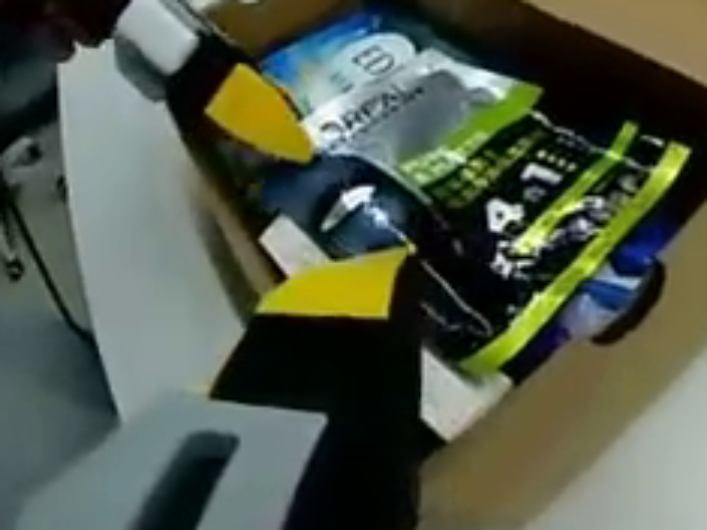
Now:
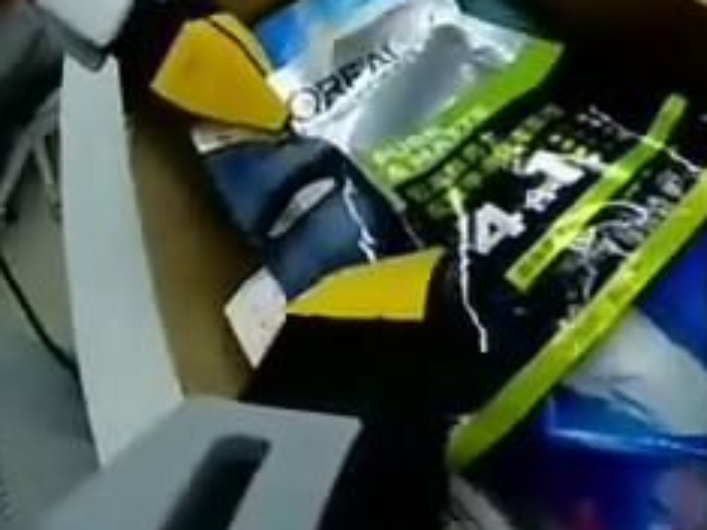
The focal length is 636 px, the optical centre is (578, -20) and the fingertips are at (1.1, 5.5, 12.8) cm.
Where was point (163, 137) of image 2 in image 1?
[206, 156]
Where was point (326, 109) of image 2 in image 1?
[350, 136]
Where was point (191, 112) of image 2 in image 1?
[237, 138]
